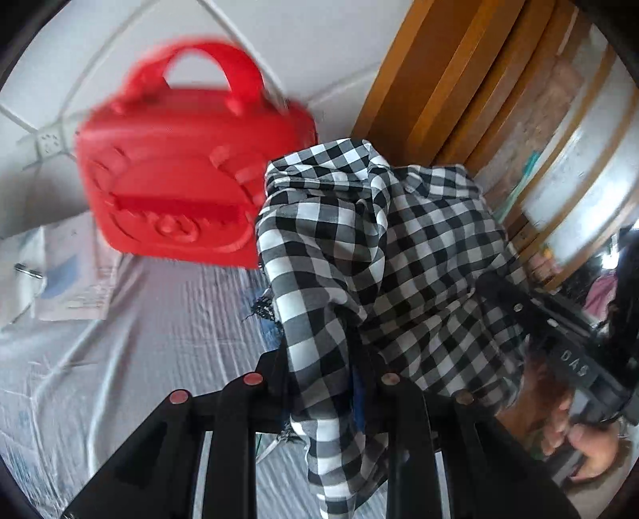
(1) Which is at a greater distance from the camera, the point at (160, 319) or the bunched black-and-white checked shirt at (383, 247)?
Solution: The point at (160, 319)
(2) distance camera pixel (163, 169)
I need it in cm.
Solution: Roughly 19.6 cm
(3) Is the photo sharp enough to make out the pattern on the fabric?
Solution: Yes, it's clear
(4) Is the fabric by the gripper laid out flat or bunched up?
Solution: Bunched up
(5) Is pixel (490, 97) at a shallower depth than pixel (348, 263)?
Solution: No
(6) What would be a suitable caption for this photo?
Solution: A gripper reaches toward a crumpled checked cloth beside a red case with a handle.
